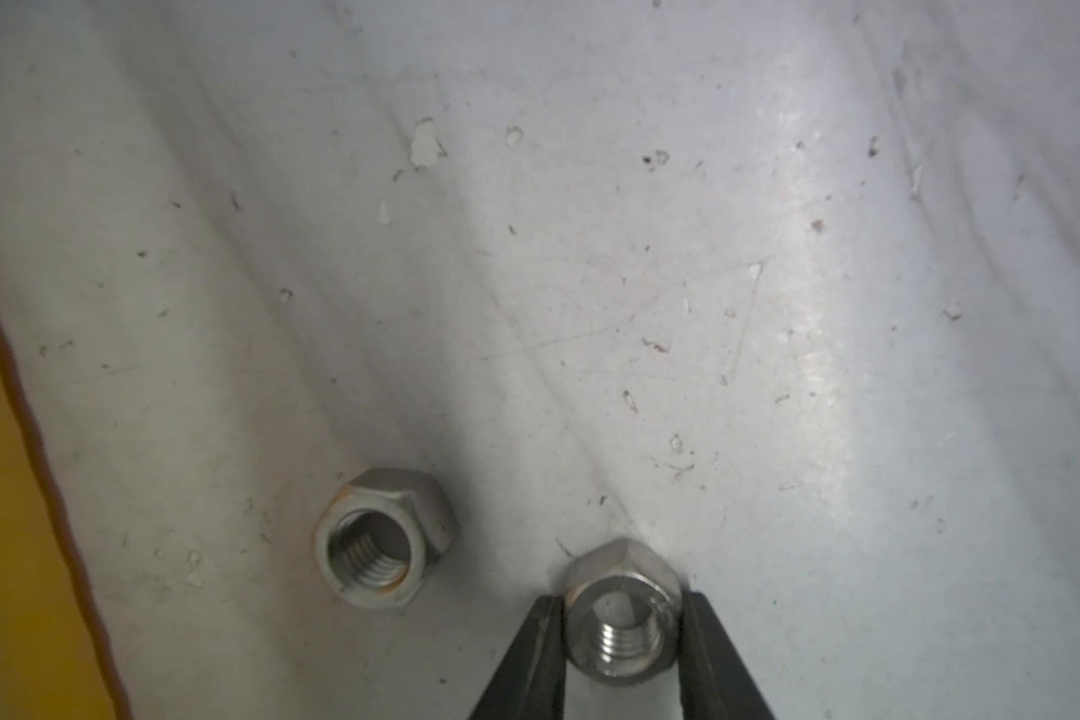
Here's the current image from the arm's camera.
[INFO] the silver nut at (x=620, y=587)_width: 0.02 metres
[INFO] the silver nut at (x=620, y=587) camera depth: 0.08 metres
